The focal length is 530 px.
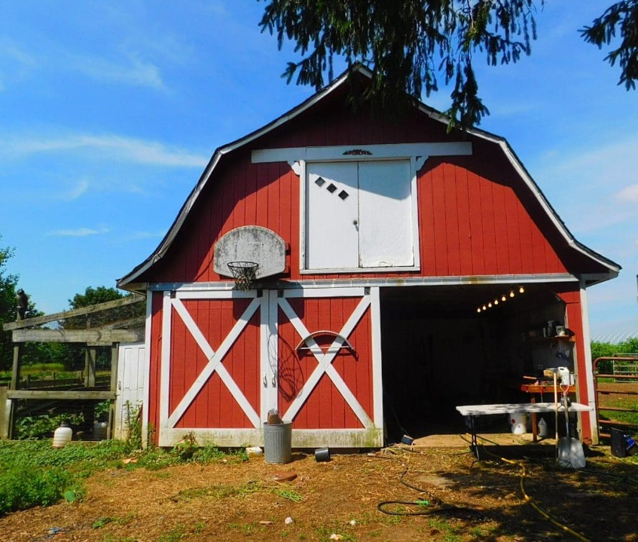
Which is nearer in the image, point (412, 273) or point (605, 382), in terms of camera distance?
point (412, 273)

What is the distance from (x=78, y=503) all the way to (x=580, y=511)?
5283mm

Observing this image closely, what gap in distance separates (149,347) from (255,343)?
5.87 ft

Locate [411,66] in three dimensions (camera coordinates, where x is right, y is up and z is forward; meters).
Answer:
(1.05, 2.31, 5.97)

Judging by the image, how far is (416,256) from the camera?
852 centimetres

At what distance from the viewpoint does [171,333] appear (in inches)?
340

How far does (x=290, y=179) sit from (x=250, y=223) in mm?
1002

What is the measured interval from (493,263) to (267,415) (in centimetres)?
433

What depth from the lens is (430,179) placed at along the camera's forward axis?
8664 millimetres

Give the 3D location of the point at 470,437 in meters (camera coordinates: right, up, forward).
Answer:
(2.58, -2.84, 9.00)

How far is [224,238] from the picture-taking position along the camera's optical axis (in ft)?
28.2

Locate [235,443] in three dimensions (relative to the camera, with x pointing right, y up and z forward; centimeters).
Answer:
(-131, -271, 828)

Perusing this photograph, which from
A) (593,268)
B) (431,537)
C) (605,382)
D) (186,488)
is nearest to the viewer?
(431,537)

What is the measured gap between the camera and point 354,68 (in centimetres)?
647

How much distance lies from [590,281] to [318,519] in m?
5.98

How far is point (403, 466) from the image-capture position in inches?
286

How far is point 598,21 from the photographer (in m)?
5.28

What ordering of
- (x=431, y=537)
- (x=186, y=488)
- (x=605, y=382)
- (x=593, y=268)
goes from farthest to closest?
(x=605, y=382) → (x=593, y=268) → (x=186, y=488) → (x=431, y=537)

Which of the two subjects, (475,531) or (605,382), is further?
(605,382)

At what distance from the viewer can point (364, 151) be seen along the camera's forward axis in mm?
8766

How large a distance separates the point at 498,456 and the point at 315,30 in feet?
20.0

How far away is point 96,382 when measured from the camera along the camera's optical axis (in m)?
16.7
